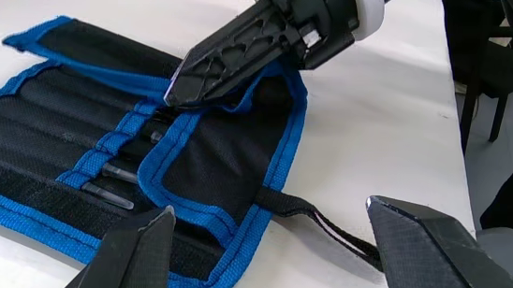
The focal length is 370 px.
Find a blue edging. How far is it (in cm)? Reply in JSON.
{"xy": [7, 213], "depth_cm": 15.5}
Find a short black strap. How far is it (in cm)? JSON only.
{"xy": [285, 205], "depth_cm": 17.5}
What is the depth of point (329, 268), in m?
0.164
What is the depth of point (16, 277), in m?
0.147
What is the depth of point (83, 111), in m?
0.212
